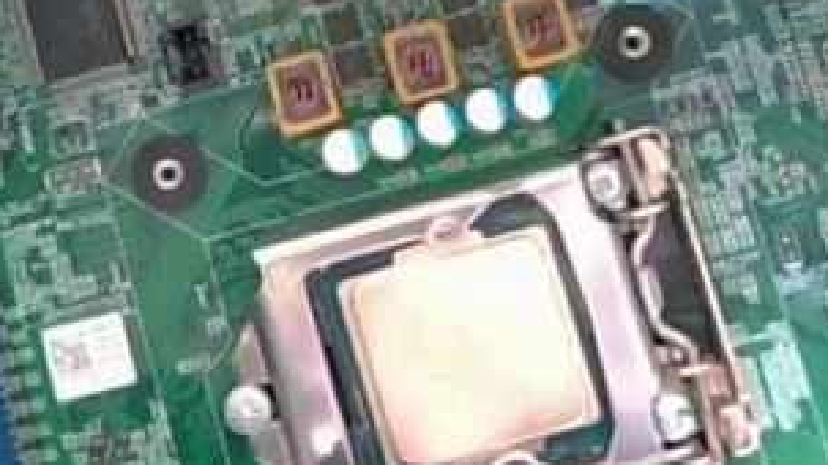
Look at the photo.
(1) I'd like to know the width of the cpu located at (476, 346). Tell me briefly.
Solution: 3 centimetres or so.
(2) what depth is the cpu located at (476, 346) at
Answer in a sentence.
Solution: I'd say 16 centimetres.
